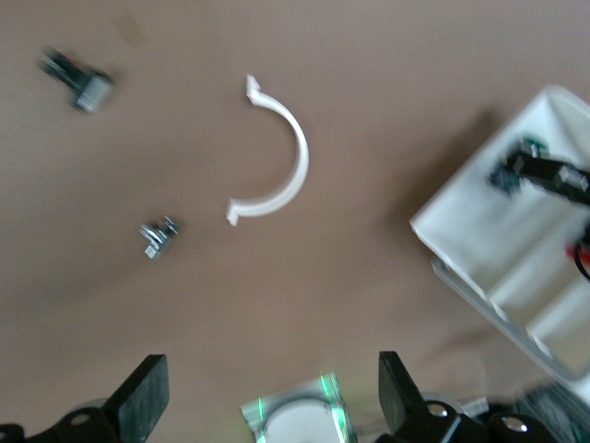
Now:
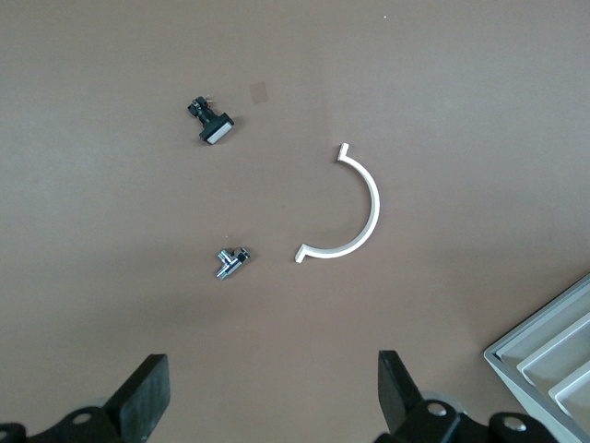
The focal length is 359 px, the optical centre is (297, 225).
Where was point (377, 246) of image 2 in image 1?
[313, 187]
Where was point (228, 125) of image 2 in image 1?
[102, 80]
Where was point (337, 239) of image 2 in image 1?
[269, 189]
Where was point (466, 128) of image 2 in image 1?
[390, 32]
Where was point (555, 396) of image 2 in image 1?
[497, 306]
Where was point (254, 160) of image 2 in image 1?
[150, 118]
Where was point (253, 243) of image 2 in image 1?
[176, 212]
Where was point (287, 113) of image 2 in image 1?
[173, 52]
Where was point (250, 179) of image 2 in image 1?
[151, 142]
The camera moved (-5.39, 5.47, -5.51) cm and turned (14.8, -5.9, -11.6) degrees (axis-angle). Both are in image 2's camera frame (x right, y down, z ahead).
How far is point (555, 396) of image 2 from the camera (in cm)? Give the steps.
In image 1: (497, 306)
Lens distortion: small
With the camera's turn undone = (497, 306) rotated by (-14.8, 5.9, 11.6) degrees = (542, 474)
Disparity in y = 474 − 396 = 78 px
Pixels from centre = 474 − 225 = 249 px
Depth = (focal length × move down − pixels from centre × move ahead) ÷ disparity = (359 × 5.47 − 249 × (-5.51)) ÷ 78 = (1963.73 − (-1371.99)) ÷ 78 = 3335.72 ÷ 78 = 42.8 cm
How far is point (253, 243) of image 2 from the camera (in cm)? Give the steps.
In image 1: (176, 212)
Lens distortion: small
With the camera's turn undone = (176, 212) rotated by (-14.8, 5.9, 11.6) degrees = (210, 284)
Disparity in x = 210 − 253 = -43 px
Pixels from centre = 210 − 297 = -87 px
Depth = (focal length × move right − pixels from centre × move ahead) ÷ disparity = (359 × (-5.39) − (-87) × (-5.51)) ÷ (-43) = (-1935.01 − 479.37) ÷ (-43) = -2414.38 ÷ (-43) = 56.1 cm
